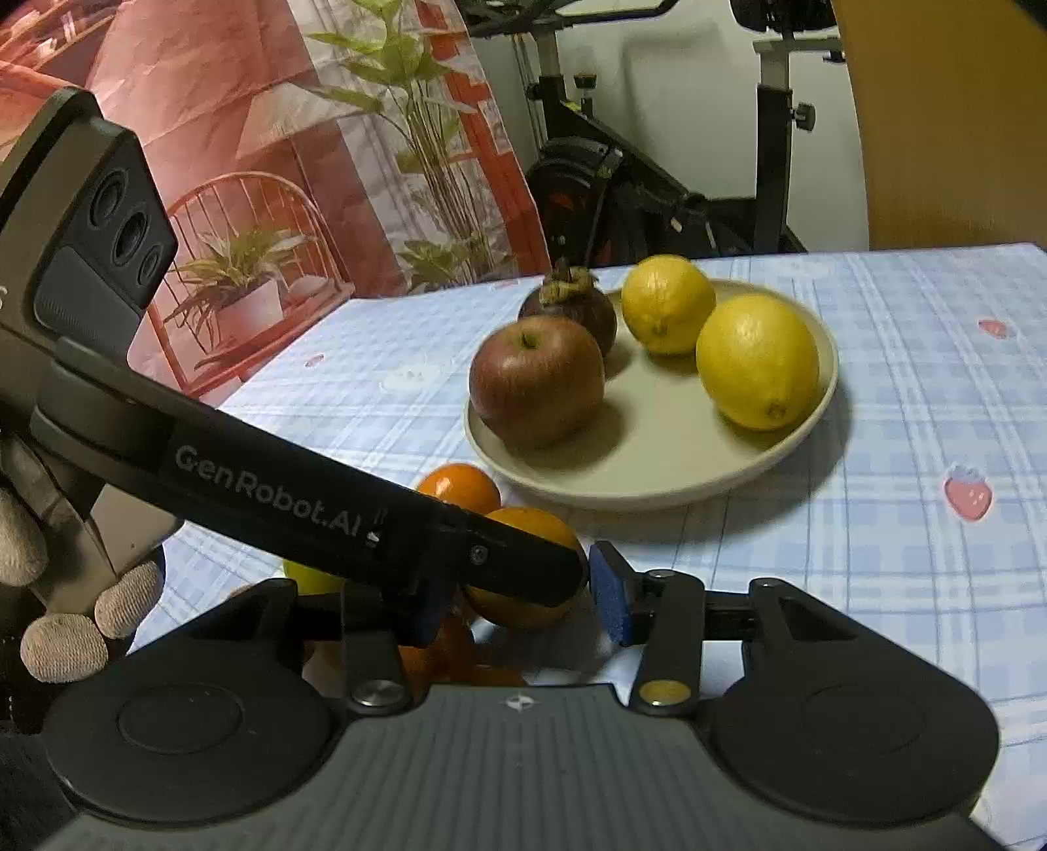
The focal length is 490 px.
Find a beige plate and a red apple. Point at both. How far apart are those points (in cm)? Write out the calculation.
Beige plate: pixel (659, 447), depth ≈ 21.5 cm
Red apple: pixel (536, 376), depth ≈ 21.0 cm
Gap across the image ≈ 6.4 cm
Depth gap = 21.5 - 21.0 = 0.5 cm
Distance = √(gap across the image² + depth gap²) = √(6.4² + 0.5²) = 6.4 cm
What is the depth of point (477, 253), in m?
1.06
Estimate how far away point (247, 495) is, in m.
0.07
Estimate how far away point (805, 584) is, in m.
0.14
